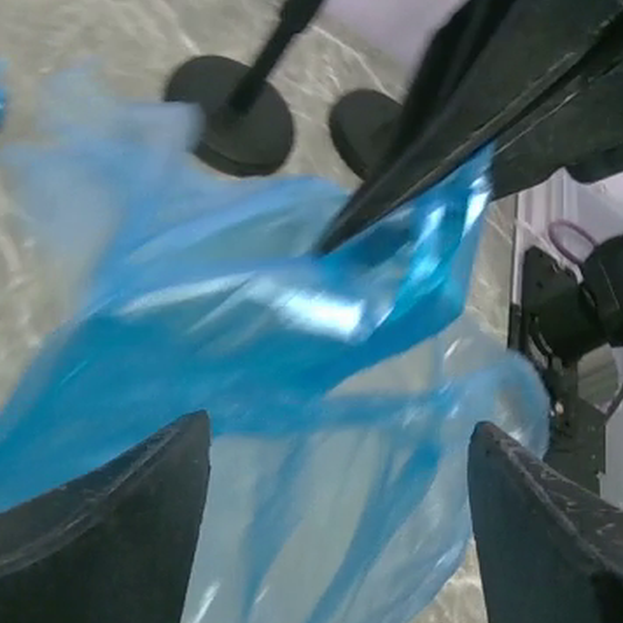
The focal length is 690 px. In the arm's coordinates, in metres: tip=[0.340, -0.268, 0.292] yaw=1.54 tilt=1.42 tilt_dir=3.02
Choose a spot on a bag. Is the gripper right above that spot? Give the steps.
Bag: at (247, 333)
Going straight down, the gripper lands at: (81, 607)
Error right in the image: about -0.022 m, after correcting for the viewing angle (in raw pixels, the point is right of the landing spot)
Error up in the image: about 0.020 m
Image right, in the arm's axes = (cos(yaw), sin(yaw)) = (cos(1.54), sin(1.54)) = (0.031, 1.000)
Image up, in the arm's axes = (-sin(yaw), cos(yaw)) = (-1.000, 0.031)
Move = error right * image right + error up * image up = -0.022 * (0.031, 1.000) + 0.020 * (-1.000, 0.031) = (-0.021, -0.021) m
Target = tip + move = (0.340, -0.268) + (-0.021, -0.021) = (0.319, -0.289) m
Length of the move = sqrt((-0.021)^2 + (-0.021)^2) = 0.030 m
Lined up (within 0.02 m)? 0.030 >= 0.02, so no
